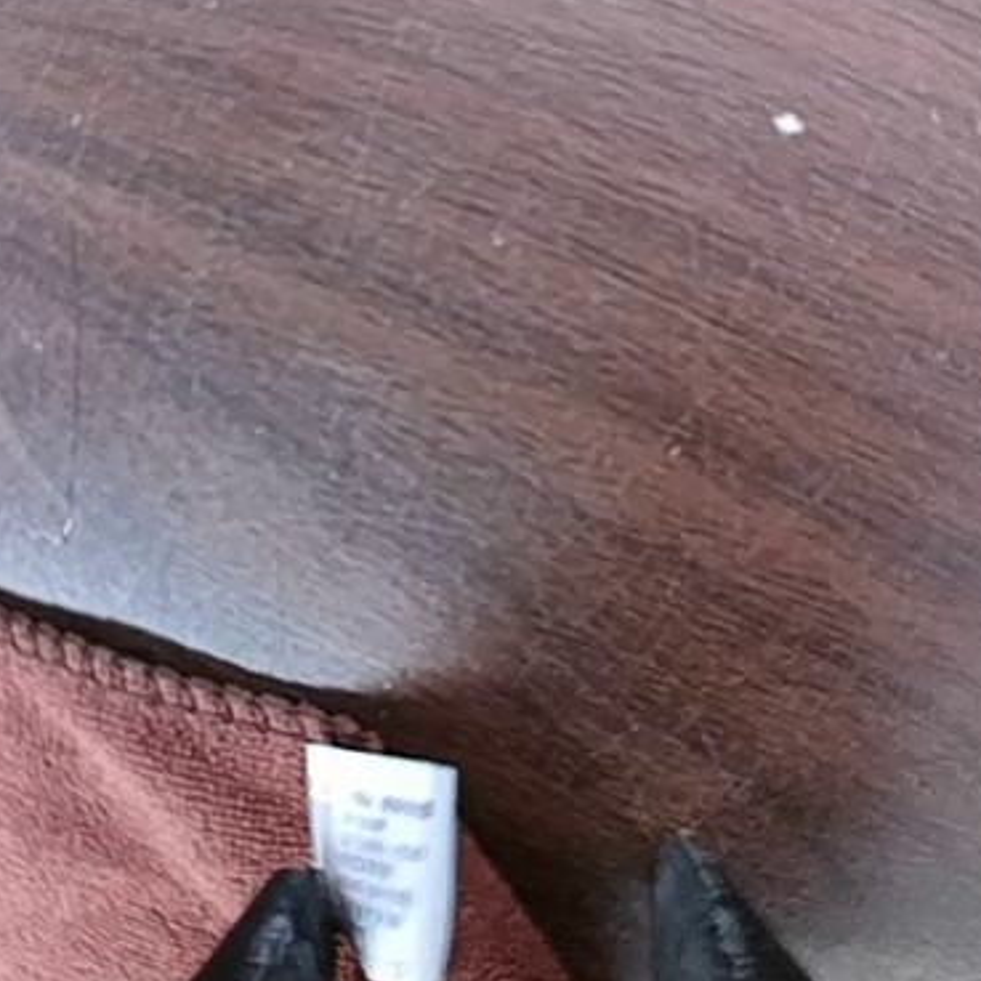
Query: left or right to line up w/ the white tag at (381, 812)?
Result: left
